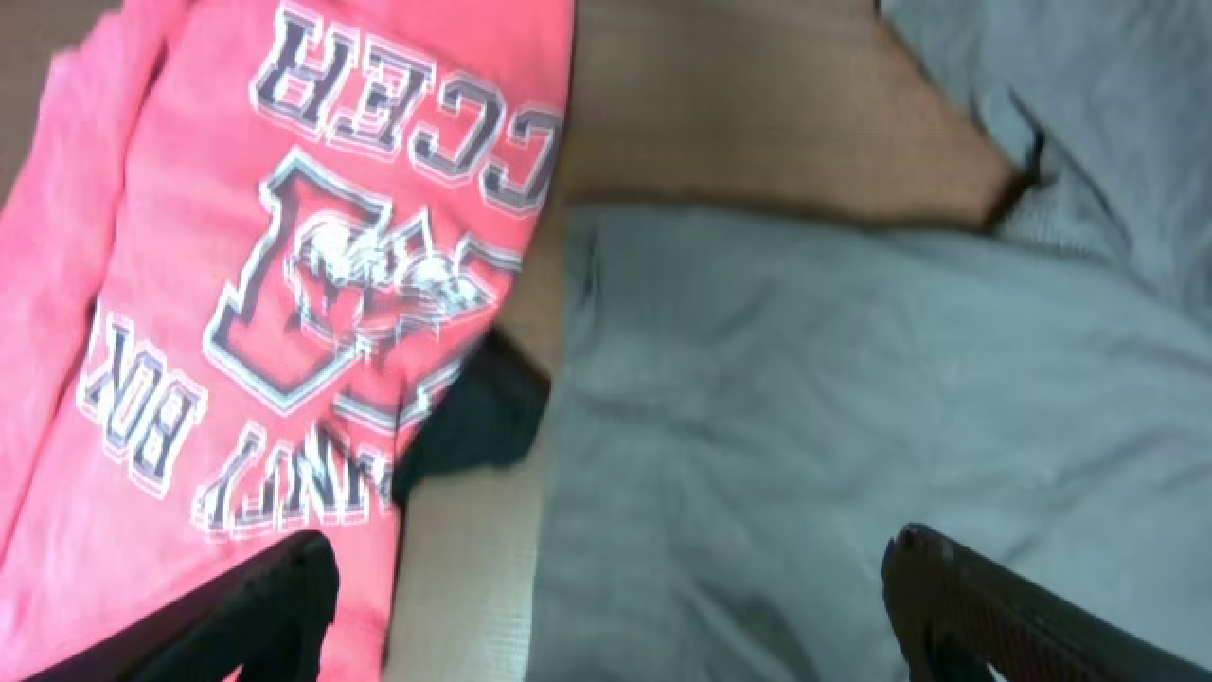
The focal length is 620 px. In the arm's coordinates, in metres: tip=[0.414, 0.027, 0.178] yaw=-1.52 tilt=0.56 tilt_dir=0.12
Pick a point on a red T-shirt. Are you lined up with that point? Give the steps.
Red T-shirt: at (279, 192)
Spot straight below the gripper: (626, 459)
Gap right in the picture ≈ -0.153 m
Gap up in the picture ≈ 0.116 m
Picture right, in the arm's axes = (cos(yaw), sin(yaw)) = (cos(-1.52), sin(-1.52)) = (0.051, -0.999)
Picture up, in the arm's axes = (-sin(yaw), cos(yaw)) = (0.999, 0.051)
Move = gap right * picture right + gap up * picture up = -0.153 * (0.051, -0.999) + 0.116 * (0.999, 0.051) = (0.108, 0.159) m
Target = tip + move = (0.414, 0.027) + (0.108, 0.159) = (0.522, 0.186) m
Distance to move = sqrt(0.108^2 + 0.159^2) = 0.192 m
Lined up (within 0.02 m)? 0.192 >= 0.02, so no
